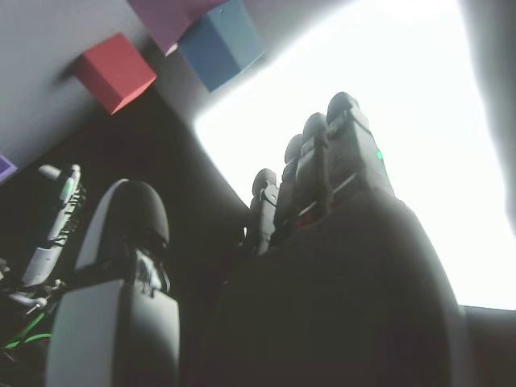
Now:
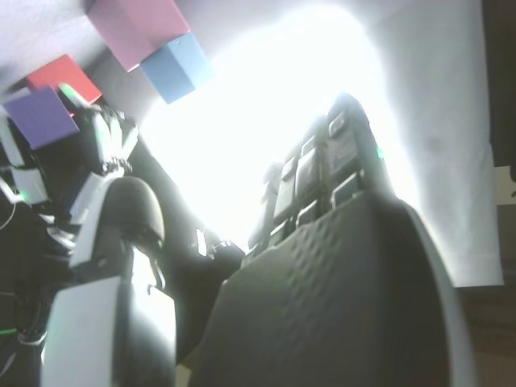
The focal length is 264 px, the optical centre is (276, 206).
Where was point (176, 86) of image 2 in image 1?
[220, 69]
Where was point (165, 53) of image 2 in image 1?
[206, 27]
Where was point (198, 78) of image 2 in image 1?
[245, 56]
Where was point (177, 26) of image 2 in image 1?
out of view
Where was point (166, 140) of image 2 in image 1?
[216, 132]
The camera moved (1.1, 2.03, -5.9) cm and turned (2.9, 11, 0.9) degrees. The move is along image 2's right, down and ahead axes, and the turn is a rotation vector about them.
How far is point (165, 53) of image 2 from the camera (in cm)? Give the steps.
Match in image 1: (206, 27)
Lens distortion: small
With the camera's turn undone = (206, 27) rotated by (-2.9, -11, -0.9) degrees = (149, 35)
Shift in y = 35 - 53 = -18 px
Pixels from centre = 35 - 206 = -171 px
Depth = (focal length * move down - pixels from centre * move ahead) / shift = (264 * 2.03 - (-171) * (-5.9)) / (-18) = (535.92 - 1008.9) / (-18) = -472.98 / (-18) = 26.3 cm
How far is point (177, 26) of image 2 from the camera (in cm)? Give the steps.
Match in image 1: out of view, so can't triangulate
Depth by eye: about 27.6 cm
